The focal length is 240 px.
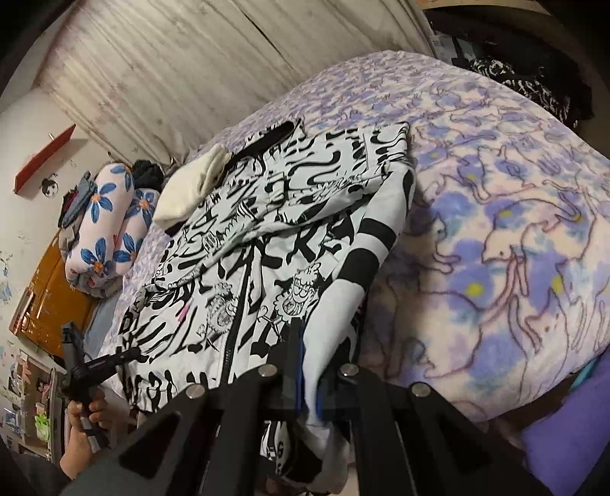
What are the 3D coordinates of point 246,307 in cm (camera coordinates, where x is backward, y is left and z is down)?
(-28.4, 7.6, 5.7)

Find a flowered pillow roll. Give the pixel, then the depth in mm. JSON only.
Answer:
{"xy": [111, 228], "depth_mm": 785}

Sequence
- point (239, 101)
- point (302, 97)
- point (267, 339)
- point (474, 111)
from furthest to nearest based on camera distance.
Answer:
point (239, 101) > point (302, 97) > point (474, 111) > point (267, 339)

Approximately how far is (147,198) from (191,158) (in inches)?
20.00

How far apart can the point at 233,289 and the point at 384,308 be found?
0.736 ft

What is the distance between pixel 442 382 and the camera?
13.3 cm

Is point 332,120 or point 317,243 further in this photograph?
point 332,120

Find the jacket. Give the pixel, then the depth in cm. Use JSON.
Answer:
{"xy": [266, 237], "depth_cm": 36.1}

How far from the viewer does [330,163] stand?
1.294 ft

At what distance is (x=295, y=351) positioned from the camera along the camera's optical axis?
92mm

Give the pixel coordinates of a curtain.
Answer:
(190,68)

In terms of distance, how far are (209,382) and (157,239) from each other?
79.5cm

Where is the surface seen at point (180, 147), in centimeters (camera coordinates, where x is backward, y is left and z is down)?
(-137.3, 92.2, -83.8)

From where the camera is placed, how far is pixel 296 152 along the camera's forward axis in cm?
49.9

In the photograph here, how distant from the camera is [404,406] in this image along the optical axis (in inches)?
2.35

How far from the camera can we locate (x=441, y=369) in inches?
5.46

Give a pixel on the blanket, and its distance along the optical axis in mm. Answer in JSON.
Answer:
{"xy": [495, 228], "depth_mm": 164}

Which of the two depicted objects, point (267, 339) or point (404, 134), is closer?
point (267, 339)

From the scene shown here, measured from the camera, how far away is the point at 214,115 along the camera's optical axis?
4.147ft

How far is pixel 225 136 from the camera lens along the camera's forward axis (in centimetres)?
113.4

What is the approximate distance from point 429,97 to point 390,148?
24.4cm
